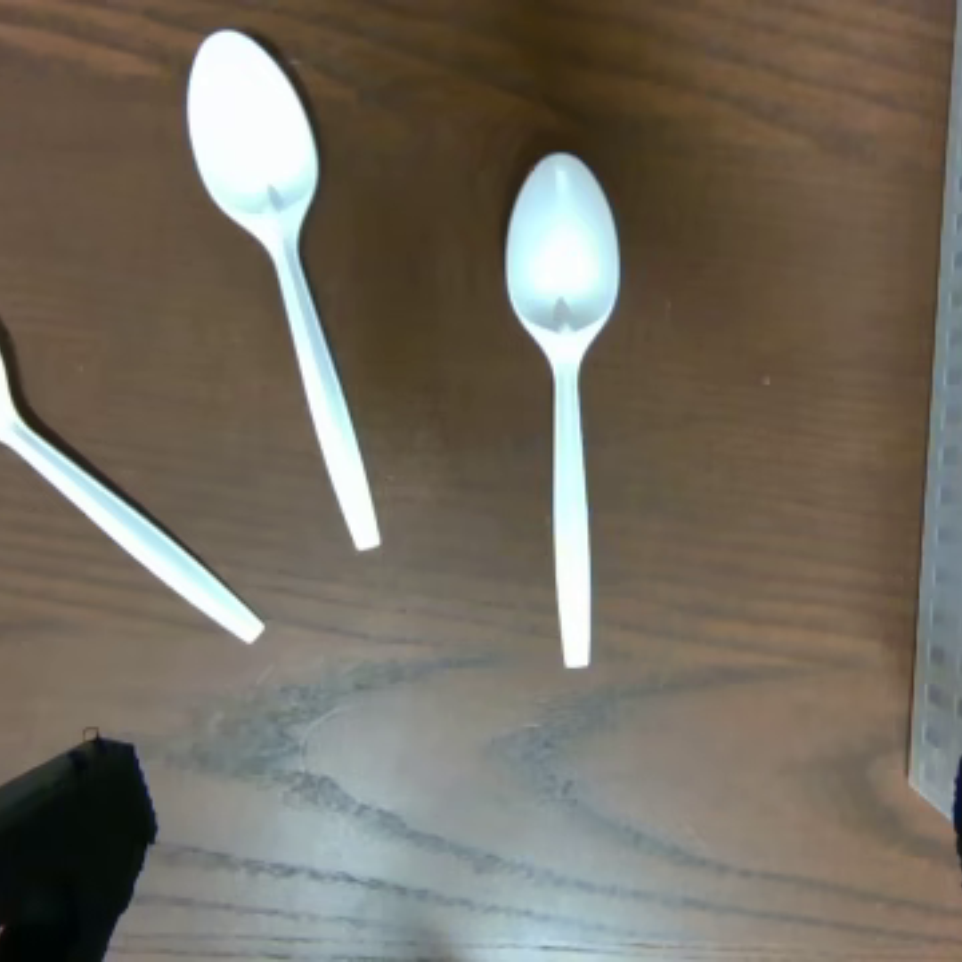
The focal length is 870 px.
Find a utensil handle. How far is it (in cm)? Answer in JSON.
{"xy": [175, 565], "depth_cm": 28.2}
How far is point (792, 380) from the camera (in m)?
0.31
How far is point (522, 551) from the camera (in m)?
0.29
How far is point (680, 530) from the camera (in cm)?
30.1
